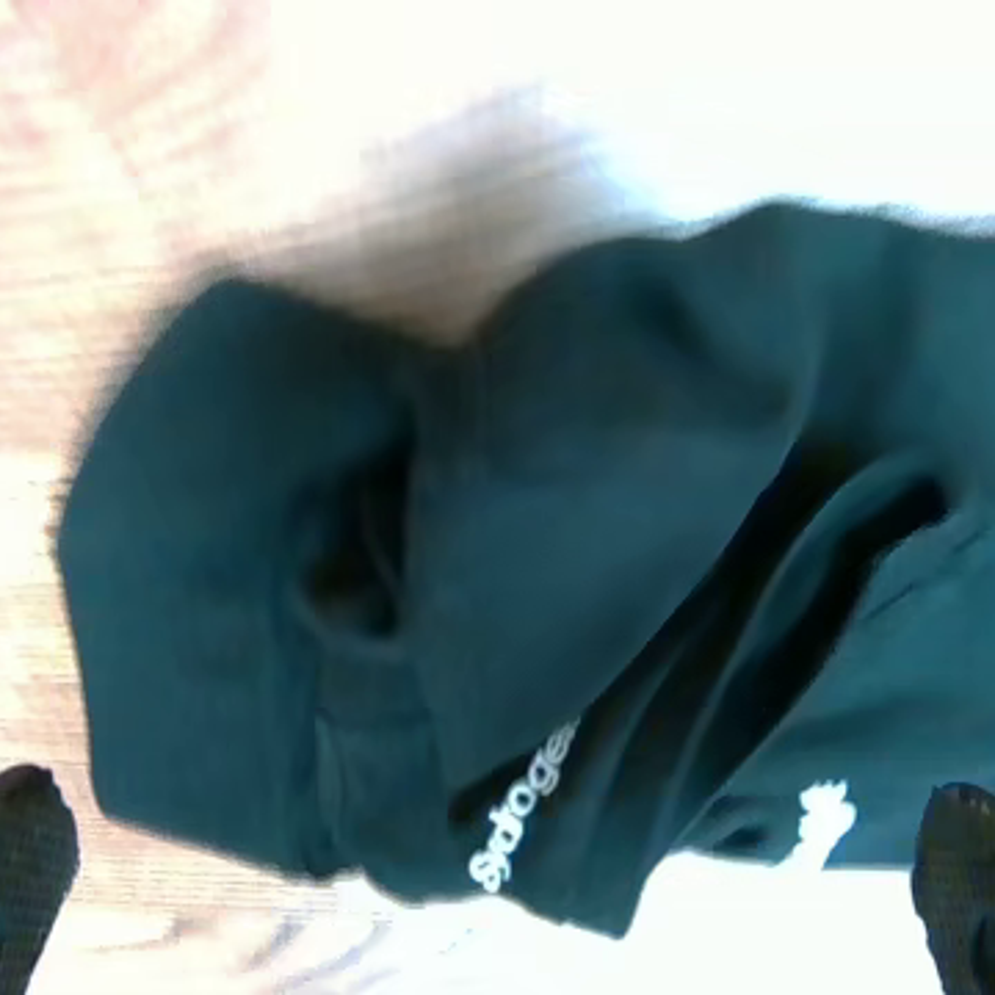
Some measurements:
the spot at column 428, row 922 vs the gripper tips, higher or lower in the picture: Lower.
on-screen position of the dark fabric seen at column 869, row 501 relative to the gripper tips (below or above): Above.
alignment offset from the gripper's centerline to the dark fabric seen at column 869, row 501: Right by 9.6cm and down by 2.9cm.
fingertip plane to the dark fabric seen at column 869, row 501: 13.5cm.
